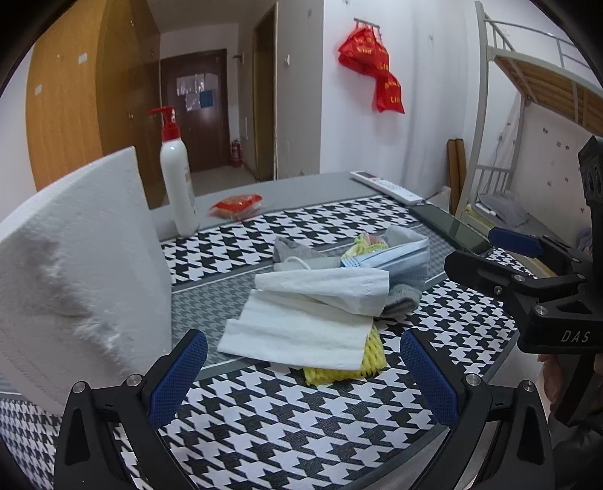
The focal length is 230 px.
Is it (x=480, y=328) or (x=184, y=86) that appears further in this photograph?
(x=184, y=86)

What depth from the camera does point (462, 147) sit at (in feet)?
5.352

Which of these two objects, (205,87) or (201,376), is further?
(205,87)

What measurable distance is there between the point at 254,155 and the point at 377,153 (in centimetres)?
178.7

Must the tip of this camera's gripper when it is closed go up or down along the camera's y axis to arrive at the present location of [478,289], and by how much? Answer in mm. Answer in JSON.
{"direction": "up", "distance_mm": 20}

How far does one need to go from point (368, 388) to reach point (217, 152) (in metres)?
3.886

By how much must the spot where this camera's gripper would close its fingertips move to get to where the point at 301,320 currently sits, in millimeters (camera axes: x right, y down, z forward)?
(-1, 14, 61)

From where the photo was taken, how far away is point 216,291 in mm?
235

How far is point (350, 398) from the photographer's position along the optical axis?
0.487 feet

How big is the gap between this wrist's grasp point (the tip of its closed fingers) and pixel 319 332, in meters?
0.052

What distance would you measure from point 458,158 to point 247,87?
8.500 feet

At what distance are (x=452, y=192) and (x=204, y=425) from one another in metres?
2.378

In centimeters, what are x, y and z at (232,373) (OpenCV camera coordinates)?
(-5.6, 8.8, 16.4)

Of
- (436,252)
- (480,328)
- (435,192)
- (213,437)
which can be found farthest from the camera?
(435,192)

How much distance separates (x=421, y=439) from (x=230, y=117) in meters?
3.946

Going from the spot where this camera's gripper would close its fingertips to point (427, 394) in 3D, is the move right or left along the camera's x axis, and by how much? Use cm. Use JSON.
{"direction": "right", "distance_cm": 5.2}

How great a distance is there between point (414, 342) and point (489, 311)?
0.669 feet

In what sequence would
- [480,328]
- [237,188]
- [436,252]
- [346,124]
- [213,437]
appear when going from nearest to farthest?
1. [213,437]
2. [480,328]
3. [436,252]
4. [237,188]
5. [346,124]

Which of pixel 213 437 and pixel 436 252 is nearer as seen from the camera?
pixel 213 437

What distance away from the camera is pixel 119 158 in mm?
119

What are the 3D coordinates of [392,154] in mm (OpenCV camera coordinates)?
(652, -789, 1484)

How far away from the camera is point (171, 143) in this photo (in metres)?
0.249

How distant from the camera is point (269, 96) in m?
2.106

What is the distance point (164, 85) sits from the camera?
87.11 inches

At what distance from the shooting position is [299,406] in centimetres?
14.4

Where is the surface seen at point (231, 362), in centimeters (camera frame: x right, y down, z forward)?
(-5.9, 8.2, 17.1)

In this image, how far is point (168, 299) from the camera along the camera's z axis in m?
0.207
